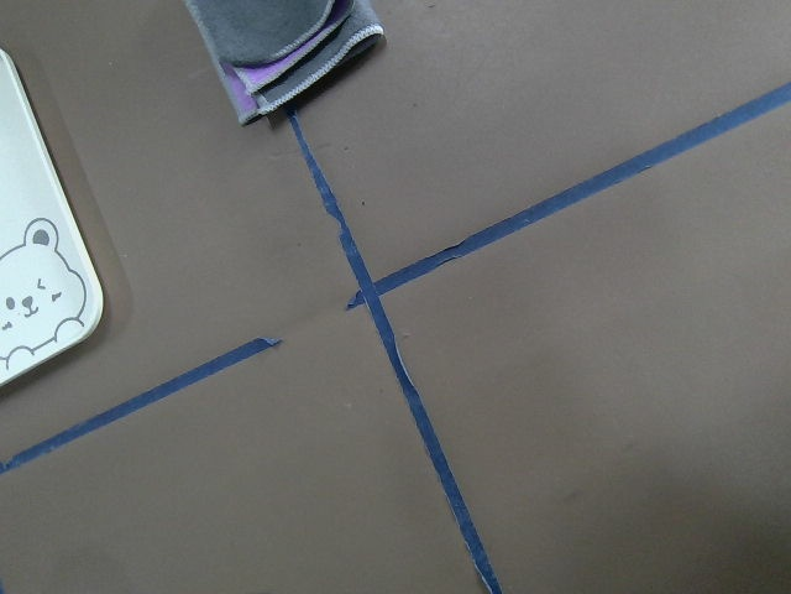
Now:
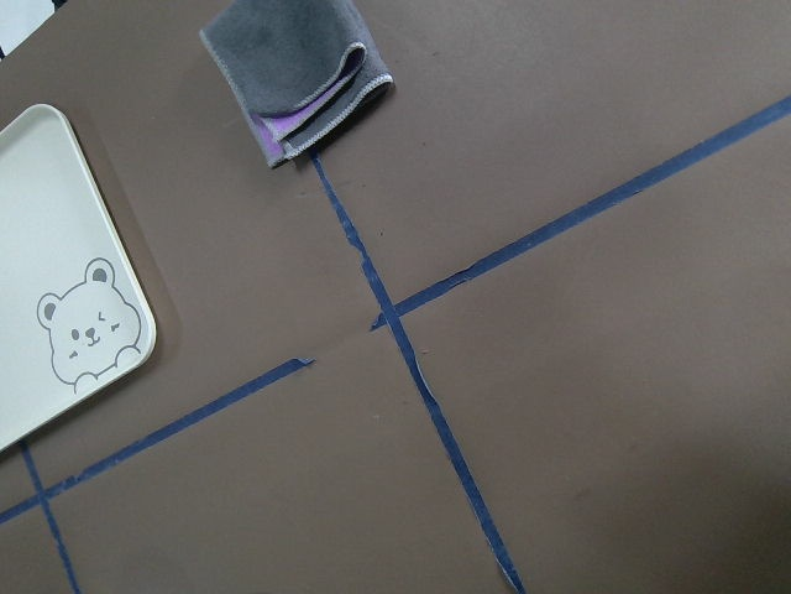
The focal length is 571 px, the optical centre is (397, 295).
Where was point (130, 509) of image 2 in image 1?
[65, 501]
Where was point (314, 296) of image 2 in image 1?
[284, 269]
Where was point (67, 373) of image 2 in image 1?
[1, 346]
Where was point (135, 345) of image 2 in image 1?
[78, 318]
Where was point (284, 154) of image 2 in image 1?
[258, 108]
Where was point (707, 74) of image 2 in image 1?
[728, 43]
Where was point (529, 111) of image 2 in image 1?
[533, 75]
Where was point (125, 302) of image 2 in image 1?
[69, 269]
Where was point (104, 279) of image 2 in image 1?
[46, 241]
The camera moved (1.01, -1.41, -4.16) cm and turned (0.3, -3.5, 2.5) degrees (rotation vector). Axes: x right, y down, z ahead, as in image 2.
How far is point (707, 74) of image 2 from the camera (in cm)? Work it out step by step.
Match in image 1: (728, 43)
Lens distortion: small
With the camera's turn undone = (728, 43) rotated by (-0.3, 3.5, -2.5) degrees = (764, 22)
Shift in x = 764 - 707 = 57 px
Pixels from centre = 764 - 397 = 367 px
Depth = (focal length * move right - pixels from centre * move ahead) / shift = (571 * 1.01 - 367 * (-4.16)) / 57 = (576.71 - (-1526.72)) / 57 = 2103.43 / 57 = 36.9 cm
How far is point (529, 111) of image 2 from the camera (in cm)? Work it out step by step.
Match in image 1: (533, 75)
Lens distortion: small
With the camera's turn undone = (533, 75) rotated by (-0.3, 3.5, -2.5) degrees = (560, 68)
Shift in y = 68 - 111 = -43 px
Pixels from centre = 68 - 295 = -227 px
Depth = (focal length * move down - pixels from centre * move ahead) / shift = (571 * (-1.41) - (-227) * (-4.16)) / (-43) = (-805.11 - 944.32) / (-43) = -1749.43 / (-43) = 40.7 cm
